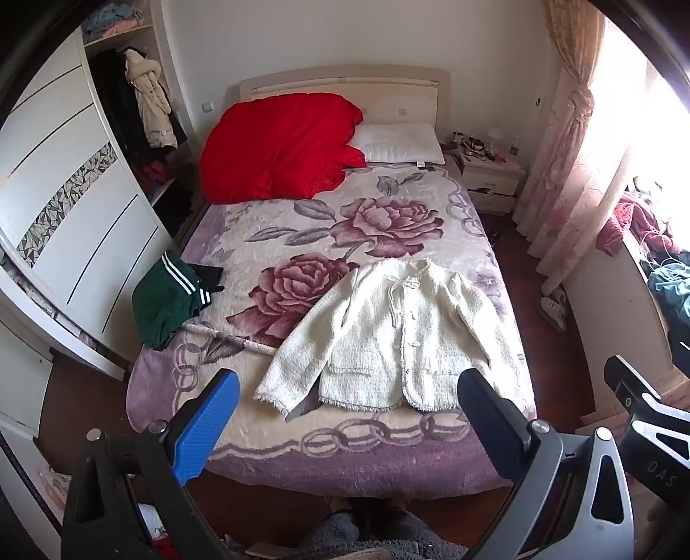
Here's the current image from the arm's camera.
**What is the Euclidean distance between the floral bed blanket @ (302, 232) and the white fuzzy cardigan @ (388, 336)?
a) 41.2 in
b) 22.4 in
c) 75.8 in**
b

**Does the floral bed blanket @ (302, 232) lie farther from the camera than the white fuzzy cardigan @ (388, 336)?
a) No
b) Yes**
b

**which one closer to camera, the red quilt @ (276, 146) or the spot at (380, 303)?
a) the red quilt @ (276, 146)
b) the spot at (380, 303)**
b

**Tell which is farther away: the spot at (252, 409) or the spot at (305, 73).
a) the spot at (305, 73)
b) the spot at (252, 409)**
a

**Order the spot at (230, 254) and the spot at (165, 178) by distance to the camera: which is closest?
a) the spot at (230, 254)
b) the spot at (165, 178)**
a

**Which is nearer in depth, the spot at (144, 238) or the spot at (374, 396)?
a) the spot at (144, 238)
b) the spot at (374, 396)**
b

**Estimate the distance that separates the spot at (305, 73) and the spot at (144, 238).
a) 108.8 in
b) 56.5 in**
b

